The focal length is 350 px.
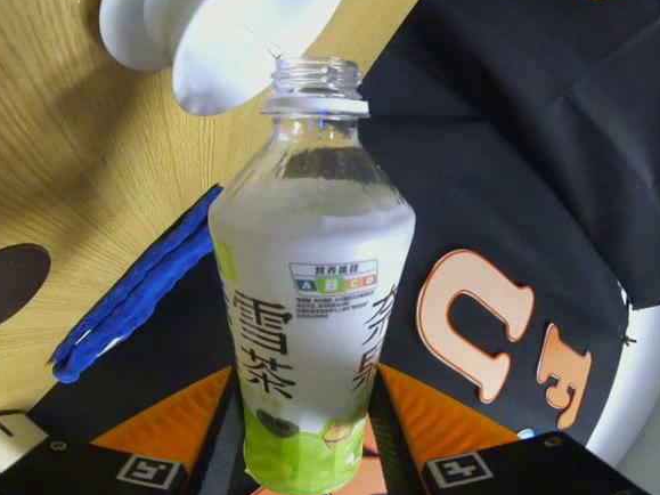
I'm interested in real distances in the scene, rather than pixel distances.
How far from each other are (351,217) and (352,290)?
0.021 meters

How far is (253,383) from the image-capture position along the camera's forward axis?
10.9 centimetres

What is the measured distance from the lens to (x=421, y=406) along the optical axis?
105 mm

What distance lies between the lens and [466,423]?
0.298ft

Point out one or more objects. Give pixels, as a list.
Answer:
- teacup (254,9)
- water bottle (309,277)

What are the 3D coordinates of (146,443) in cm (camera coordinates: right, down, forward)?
(-5.3, 6.9, 7.5)

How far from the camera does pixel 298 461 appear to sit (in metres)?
0.118

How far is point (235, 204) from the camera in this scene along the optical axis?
0.085 m

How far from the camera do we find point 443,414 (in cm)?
9.8

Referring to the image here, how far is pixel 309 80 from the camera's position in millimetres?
84

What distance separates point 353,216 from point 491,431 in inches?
3.52

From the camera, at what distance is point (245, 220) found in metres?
0.082

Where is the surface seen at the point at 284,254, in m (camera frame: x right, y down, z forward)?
(-0.011, 0.002, 0.081)
